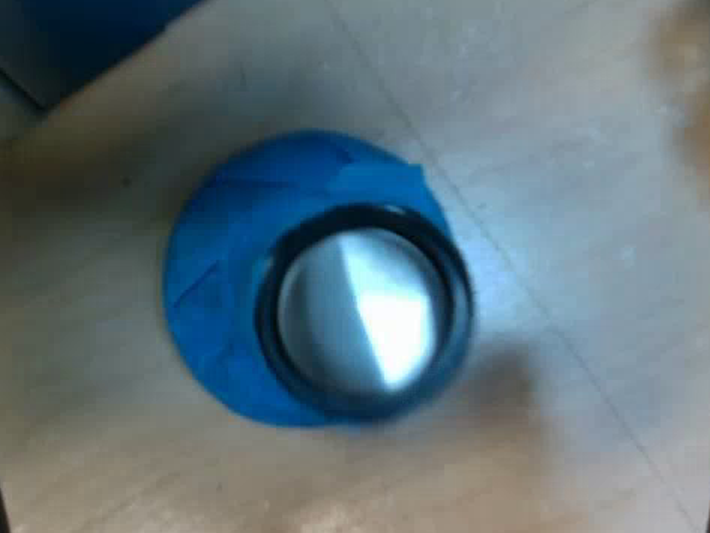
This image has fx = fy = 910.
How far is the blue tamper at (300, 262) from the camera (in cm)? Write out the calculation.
Physical size ~ 5.1 cm
Endpoints: (249, 149), (373, 422)
Size in pixels = sqrt((373 - 249)**2 + (422 - 149)**2) = 300 px
Distance from the camera = focal length * physical size / size in pixels = 910 * 5.1 / 300 = 15.5 cm
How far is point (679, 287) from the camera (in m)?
0.174
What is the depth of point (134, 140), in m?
0.159
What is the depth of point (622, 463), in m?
0.176
